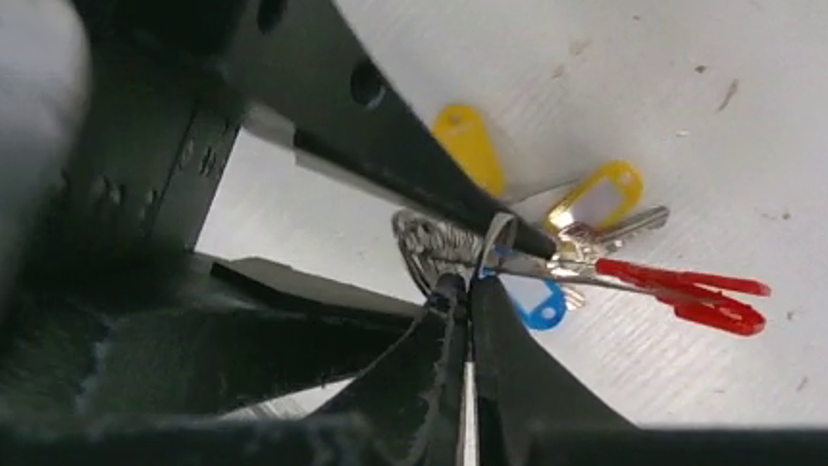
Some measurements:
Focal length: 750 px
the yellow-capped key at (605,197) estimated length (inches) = 1.4
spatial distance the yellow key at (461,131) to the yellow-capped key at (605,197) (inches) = 2.7
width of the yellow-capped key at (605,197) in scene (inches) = 0.9
